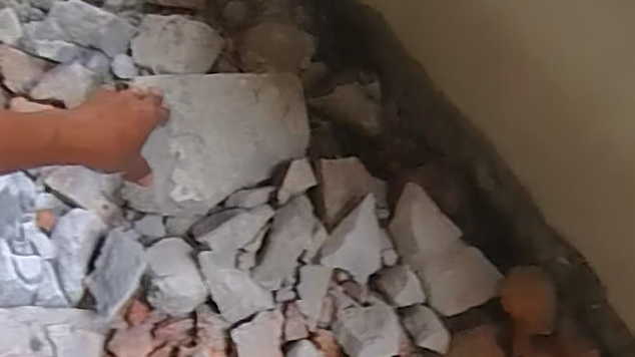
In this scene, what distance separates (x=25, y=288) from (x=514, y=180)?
22.27 inches

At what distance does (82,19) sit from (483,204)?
1.795 feet

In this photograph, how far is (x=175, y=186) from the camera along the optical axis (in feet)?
2.129

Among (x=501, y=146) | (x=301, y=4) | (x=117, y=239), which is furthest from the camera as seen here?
(x=301, y=4)

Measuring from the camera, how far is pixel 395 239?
699 millimetres

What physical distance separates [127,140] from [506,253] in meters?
0.463

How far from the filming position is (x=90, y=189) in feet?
2.262

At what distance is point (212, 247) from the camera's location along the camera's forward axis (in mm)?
664

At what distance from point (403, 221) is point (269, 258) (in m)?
0.158

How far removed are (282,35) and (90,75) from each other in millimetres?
255

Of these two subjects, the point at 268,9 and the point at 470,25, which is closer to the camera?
the point at 470,25

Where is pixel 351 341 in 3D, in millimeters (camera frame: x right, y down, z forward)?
(37, 178, 650)

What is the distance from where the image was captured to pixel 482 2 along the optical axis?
25.45 inches

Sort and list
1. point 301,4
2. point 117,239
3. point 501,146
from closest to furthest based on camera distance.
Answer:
point 117,239 < point 501,146 < point 301,4

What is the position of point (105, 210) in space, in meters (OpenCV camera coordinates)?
(-0.246, 0.037, 0.691)

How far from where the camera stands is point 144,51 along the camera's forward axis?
0.753 metres

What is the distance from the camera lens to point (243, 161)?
673 millimetres

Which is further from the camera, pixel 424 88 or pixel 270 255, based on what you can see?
pixel 424 88

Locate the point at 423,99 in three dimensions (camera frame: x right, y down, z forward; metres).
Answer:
(0.133, -0.099, 0.747)

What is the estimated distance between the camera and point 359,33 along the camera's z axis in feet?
2.556

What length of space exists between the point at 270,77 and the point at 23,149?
0.317 meters

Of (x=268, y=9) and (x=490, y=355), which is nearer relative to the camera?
(x=490, y=355)

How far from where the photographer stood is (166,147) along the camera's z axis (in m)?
0.652
